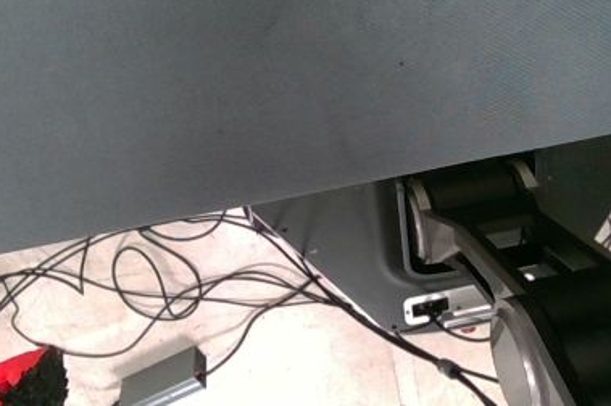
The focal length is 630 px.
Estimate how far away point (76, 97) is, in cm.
19.7
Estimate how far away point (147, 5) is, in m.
0.18
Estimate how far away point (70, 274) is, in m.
1.31
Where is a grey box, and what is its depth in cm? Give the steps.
Pixel: (174, 377)
Edges: (119, 403), (203, 365)
Span in the image = sqrt((203 - 119)^2 + (403 - 365)^2) = 92 px
Actual span ≈ 22.1 cm
Distance = focal length * actual span / span in the image = 630 * 22.1 / 92 = 151.3 cm
